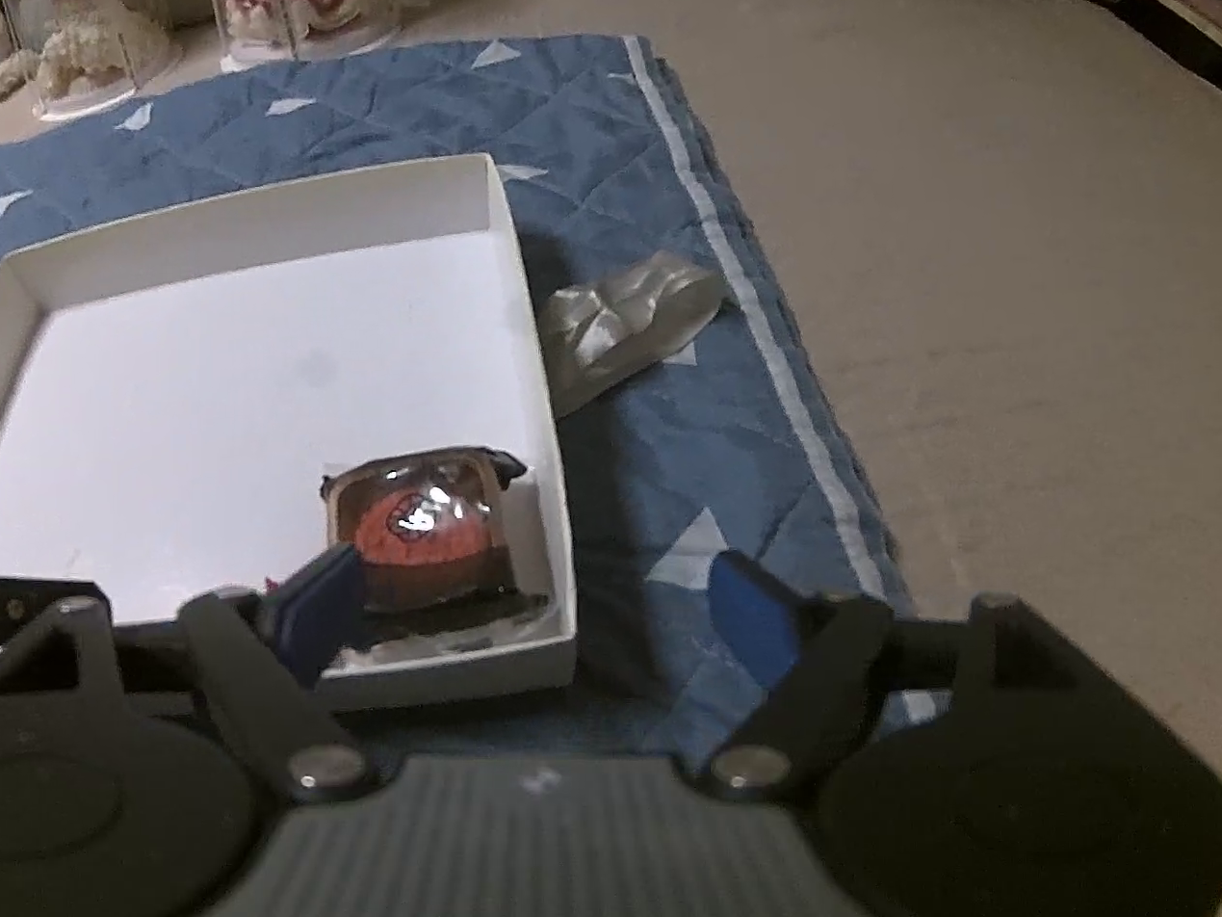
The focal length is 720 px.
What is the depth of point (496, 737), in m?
0.233
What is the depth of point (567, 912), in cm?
4.1
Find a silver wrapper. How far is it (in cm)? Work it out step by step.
Pixel: (623, 324)
Edges: (600, 280), (650, 366)
Span in pixels = √((650 − 600)² + (366 − 280)²) = 99 px
Physical span ≈ 5.0 cm
Distance from the camera = focal length × physical span ÷ span in pixels = 720 × 5.0 ÷ 99 = 36.4 cm
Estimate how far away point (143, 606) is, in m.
0.267
